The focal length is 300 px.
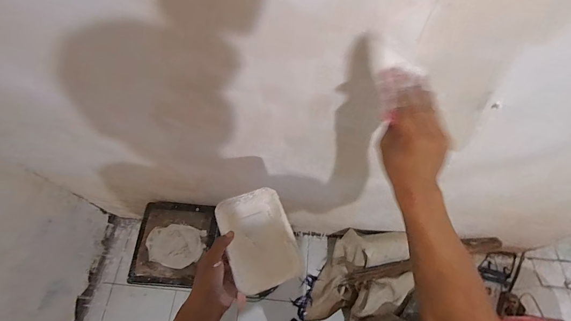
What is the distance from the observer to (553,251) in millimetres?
1320

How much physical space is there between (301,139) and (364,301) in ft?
2.556

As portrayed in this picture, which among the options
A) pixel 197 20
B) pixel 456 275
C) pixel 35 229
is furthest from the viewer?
pixel 35 229

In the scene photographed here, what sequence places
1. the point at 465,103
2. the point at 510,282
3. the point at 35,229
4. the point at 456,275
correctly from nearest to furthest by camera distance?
1. the point at 456,275
2. the point at 465,103
3. the point at 35,229
4. the point at 510,282

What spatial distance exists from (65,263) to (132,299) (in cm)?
31.9

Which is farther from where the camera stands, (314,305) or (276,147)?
(314,305)

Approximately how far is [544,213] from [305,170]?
29.02 inches

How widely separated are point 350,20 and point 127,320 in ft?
4.821

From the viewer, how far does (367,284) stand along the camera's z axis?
1142mm

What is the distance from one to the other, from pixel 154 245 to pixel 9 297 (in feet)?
1.701

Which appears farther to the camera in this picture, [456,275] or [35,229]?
[35,229]

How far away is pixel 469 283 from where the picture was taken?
34.9 cm

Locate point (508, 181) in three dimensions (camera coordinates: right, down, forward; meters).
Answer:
(0.536, 0.050, 0.716)

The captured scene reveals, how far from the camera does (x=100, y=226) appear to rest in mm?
1298

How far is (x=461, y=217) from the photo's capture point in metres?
0.944

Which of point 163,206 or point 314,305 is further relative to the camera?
point 314,305

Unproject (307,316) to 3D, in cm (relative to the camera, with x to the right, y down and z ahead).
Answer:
(9.6, 67.5, 128.6)

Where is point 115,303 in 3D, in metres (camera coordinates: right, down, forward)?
(-0.729, 0.612, 1.279)

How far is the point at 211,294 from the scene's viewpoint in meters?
0.465

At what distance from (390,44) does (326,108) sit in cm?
17.4

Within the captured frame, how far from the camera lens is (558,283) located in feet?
4.212

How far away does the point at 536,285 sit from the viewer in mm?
1288

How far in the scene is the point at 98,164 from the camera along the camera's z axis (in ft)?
3.063
